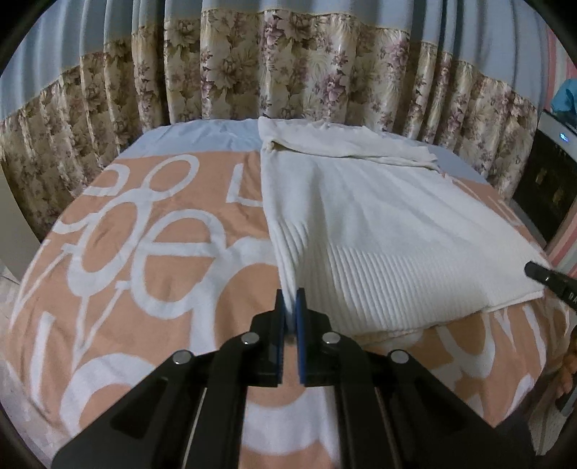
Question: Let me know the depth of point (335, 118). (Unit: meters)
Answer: 0.701 m

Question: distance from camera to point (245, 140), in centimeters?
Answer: 44.6 cm

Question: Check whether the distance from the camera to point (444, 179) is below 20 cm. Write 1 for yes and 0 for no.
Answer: 0

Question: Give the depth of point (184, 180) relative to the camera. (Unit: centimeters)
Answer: 31.6 cm

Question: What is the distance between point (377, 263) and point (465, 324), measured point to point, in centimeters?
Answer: 12.5 cm

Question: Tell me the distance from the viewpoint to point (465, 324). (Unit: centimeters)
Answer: 16.4 cm

